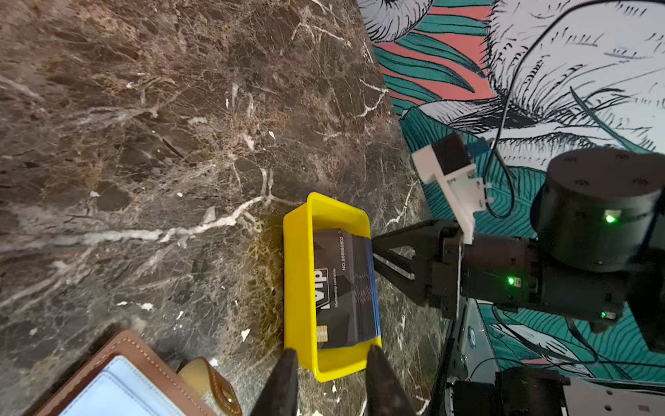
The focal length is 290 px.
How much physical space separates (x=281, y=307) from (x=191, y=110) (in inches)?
6.37

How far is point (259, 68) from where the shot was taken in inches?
11.22

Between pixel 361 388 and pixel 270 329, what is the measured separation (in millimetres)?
134

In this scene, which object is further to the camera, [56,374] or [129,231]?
[129,231]

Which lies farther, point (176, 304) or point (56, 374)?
point (176, 304)

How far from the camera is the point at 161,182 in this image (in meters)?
0.19

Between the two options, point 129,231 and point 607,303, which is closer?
point 129,231

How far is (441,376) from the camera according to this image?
45.0 centimetres

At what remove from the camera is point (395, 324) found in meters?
0.39

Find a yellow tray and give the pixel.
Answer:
[295, 268]

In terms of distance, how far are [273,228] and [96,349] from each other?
0.14 m

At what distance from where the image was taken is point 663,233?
177 millimetres

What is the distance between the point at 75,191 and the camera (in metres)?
0.15

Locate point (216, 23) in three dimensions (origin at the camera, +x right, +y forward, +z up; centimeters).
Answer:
(-10.3, 25.2, 15.4)

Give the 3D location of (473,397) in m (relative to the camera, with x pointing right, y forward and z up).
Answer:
(0.195, 0.417, -0.244)

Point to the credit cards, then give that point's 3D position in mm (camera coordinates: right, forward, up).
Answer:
(343, 291), at (9, 247, -65)

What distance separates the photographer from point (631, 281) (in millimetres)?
207

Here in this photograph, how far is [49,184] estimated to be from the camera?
14.4 cm

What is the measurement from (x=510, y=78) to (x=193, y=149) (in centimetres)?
56.4
